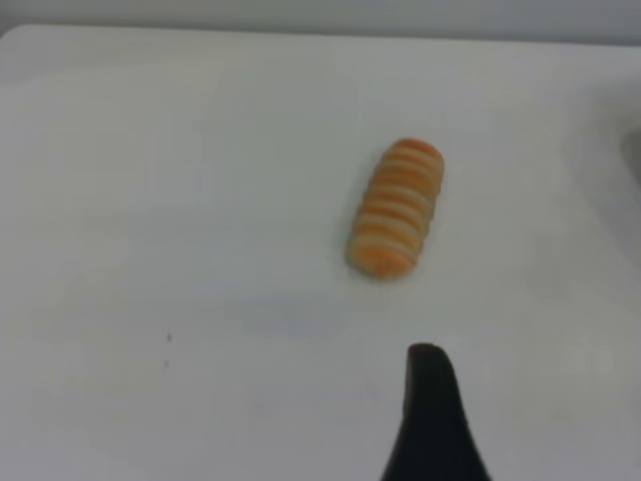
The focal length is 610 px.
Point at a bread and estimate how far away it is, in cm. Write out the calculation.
Location: (397, 209)
Endpoints: (363, 197), (431, 220)
Span in the image = √((431 − 363)² + (220 − 197)²) = 72 px
True span ≈ 6.3 cm
Depth = focal length × true span / span in the image = 610 × 6.3 / 72 = 53.4 cm
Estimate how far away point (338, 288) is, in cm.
52.6
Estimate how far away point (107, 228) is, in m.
0.54
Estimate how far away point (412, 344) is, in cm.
50.3
